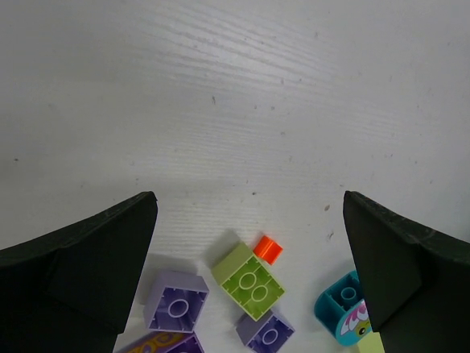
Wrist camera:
Question: To line up the gripper with the purple brick at <175, 301>, which way, left or right, should the purple brick at <175, 301> be moved in the camera's view?
Answer: right

Question: Were this image turned on its side counterclockwise, would the small orange lego at <267, 250> be shown above or below the purple brick at <175, 301>?
Answer: above

